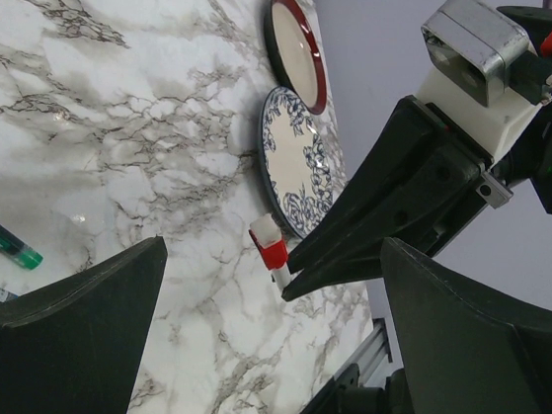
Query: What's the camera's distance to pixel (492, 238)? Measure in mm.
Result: 713 mm.
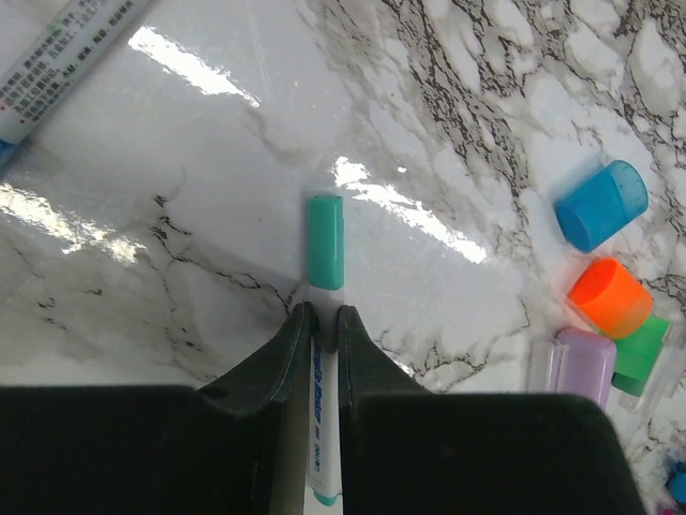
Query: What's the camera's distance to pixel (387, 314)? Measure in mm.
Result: 163 mm.
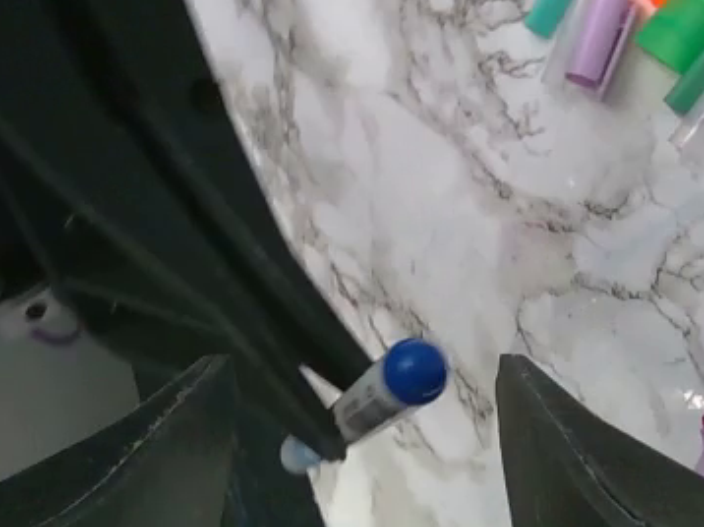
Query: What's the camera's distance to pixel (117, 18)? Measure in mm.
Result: 158 mm.
